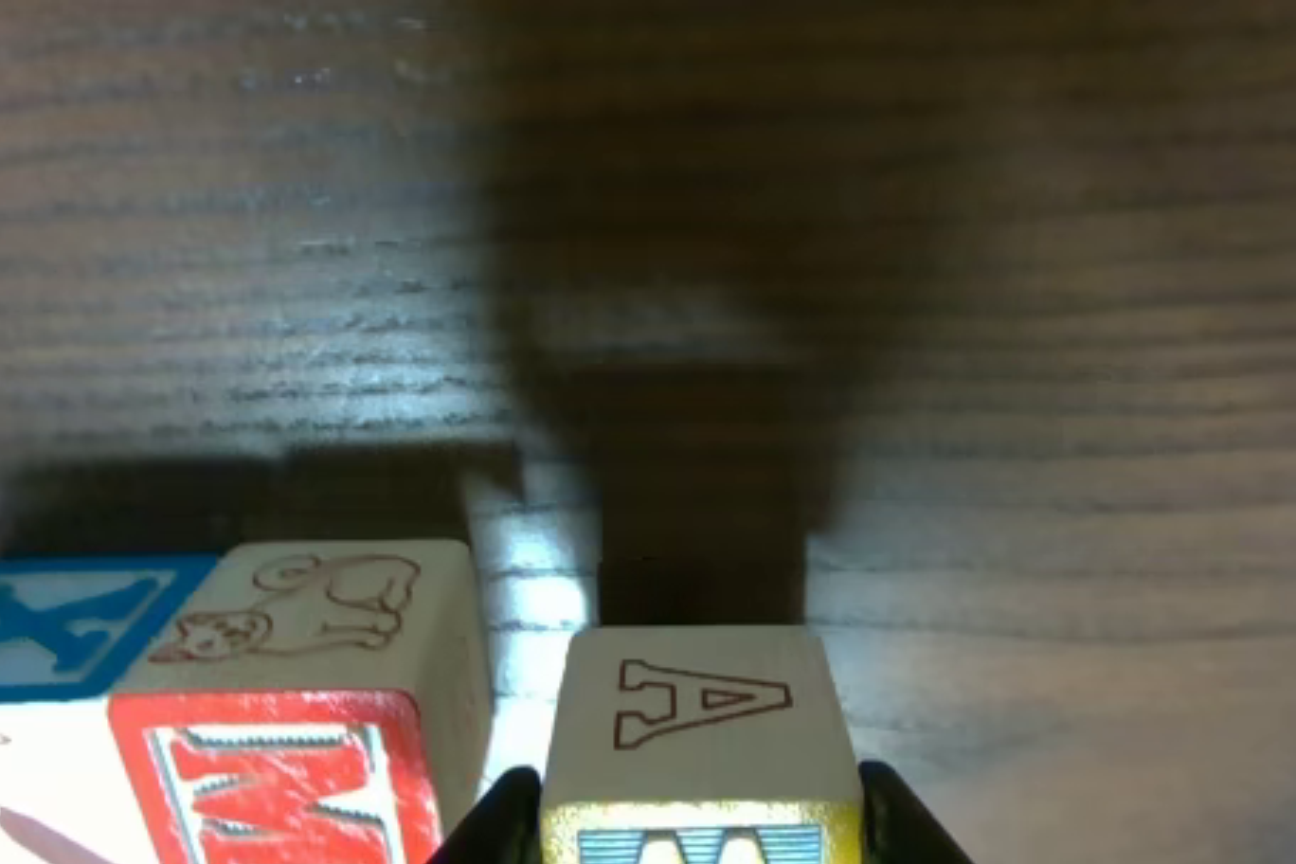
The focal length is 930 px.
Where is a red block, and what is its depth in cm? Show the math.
Position in the image: (279, 777)
Endpoints: (139, 806), (432, 799)
Apparent span = √((432 − 139)² + (806 − 799)²) = 293 px
Real span ≈ 2.9 cm
Depth = focal length × real span / apparent span = 930 × 2.9 / 293 = 9.2 cm
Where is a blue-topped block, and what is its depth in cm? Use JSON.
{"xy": [32, 629], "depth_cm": 9.9}
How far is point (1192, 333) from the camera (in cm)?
10.6
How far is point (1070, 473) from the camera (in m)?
0.11
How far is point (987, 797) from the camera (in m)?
0.14
